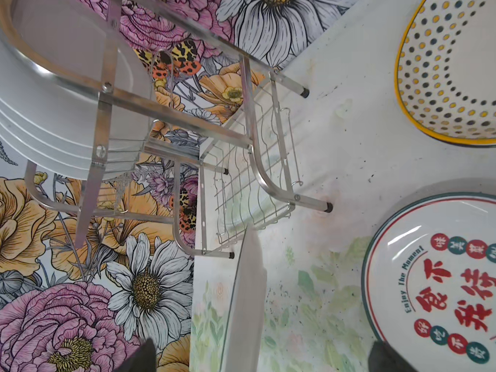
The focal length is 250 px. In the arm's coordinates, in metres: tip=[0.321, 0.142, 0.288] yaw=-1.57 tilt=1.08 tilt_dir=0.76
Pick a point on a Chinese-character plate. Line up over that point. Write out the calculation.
Chinese-character plate: pixel (489, 298)
Where the gripper would land: (467, 304)
Offset right in the image ≈ 0.019 m
Offset up in the image ≈ 0.007 m
Image right, in the arm's axes = (cos(yaw), sin(yaw)) = (cos(-1.57), sin(-1.57)) = (0.001, -1.000)
Image up, in the arm's axes = (-sin(yaw), cos(yaw)) = (1.000, 0.001)
Move = offset right * image right + offset up * image up = 0.019 * (0.001, -1.000) + 0.007 * (1.000, 0.001) = (0.007, -0.019) m
Goal = tip + move = (0.321, 0.142) + (0.007, -0.019) = (0.328, 0.123) m
Distance to move = sqrt(0.007^2 + (-0.019)^2) = 0.02025 m
Lined up already (within 0.02 m)? 0.02025 >= 0.02, so no
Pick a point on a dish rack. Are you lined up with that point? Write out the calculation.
Dish rack: pixel (246, 144)
Where the gripper would land: (467, 304)
Offset right in the image ≈ -0.178 m
Offset up in the image ≈ 0.195 m
Image right, in the arm's axes = (cos(yaw), sin(yaw)) = (cos(-1.57), sin(-1.57)) = (0.001, -1.000)
Image up, in the arm's axes = (-sin(yaw), cos(yaw)) = (1.000, 0.001)
Move = offset right * image right + offset up * image up = -0.178 * (0.001, -1.000) + 0.195 * (1.000, 0.001) = (0.195, 0.178) m
Goal = tip + move = (0.321, 0.142) + (0.195, 0.178) = (0.516, 0.320) m
Distance to move = sqrt(0.195^2 + 0.178^2) = 0.264 m
Lined up (within 0.02 m)? 0.264 >= 0.02, so no
